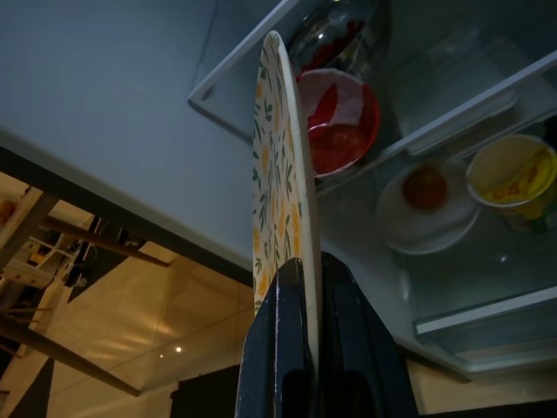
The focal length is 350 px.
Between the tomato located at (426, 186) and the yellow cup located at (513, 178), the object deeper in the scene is the tomato.
